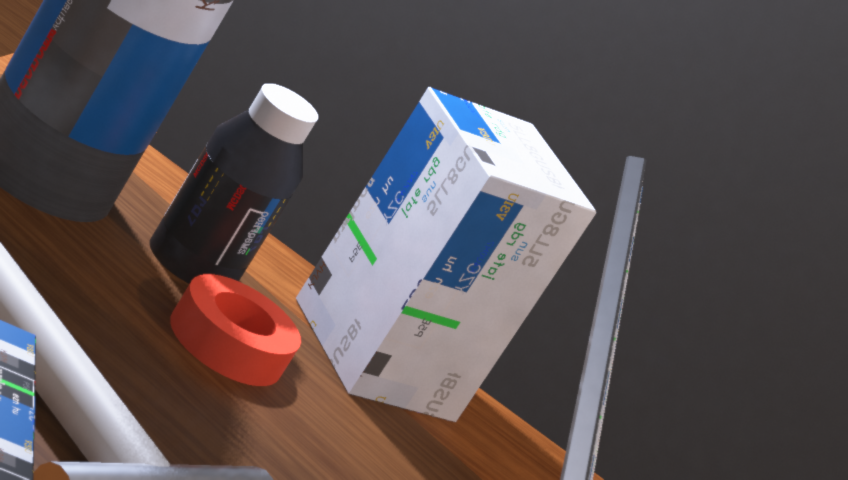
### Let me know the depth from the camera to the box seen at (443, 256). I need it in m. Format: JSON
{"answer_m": 1.19}

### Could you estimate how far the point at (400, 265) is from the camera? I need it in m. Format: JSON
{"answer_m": 1.21}

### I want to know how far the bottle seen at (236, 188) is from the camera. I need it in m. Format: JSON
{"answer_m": 1.20}

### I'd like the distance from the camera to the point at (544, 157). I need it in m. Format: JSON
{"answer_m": 1.23}

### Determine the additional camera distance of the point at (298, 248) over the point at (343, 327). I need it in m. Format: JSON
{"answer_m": 0.36}

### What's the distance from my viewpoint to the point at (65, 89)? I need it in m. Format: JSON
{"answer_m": 1.18}

